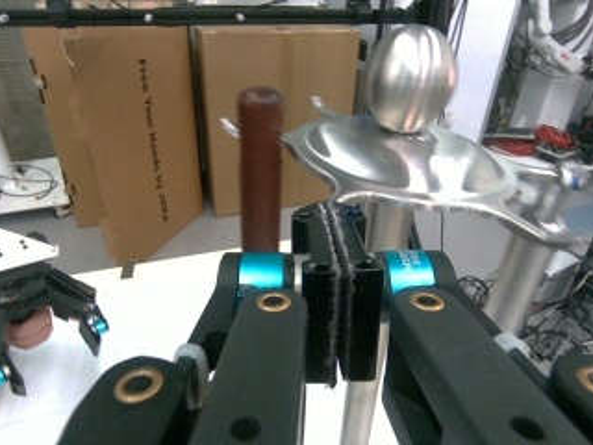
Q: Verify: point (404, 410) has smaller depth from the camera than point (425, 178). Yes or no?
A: yes
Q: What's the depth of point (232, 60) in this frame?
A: 1.7 m
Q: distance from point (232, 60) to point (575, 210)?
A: 2.0 m
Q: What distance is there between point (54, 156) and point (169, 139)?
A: 1.4 m
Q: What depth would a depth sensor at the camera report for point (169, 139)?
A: 1.7 m
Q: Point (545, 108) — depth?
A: 2.6 m
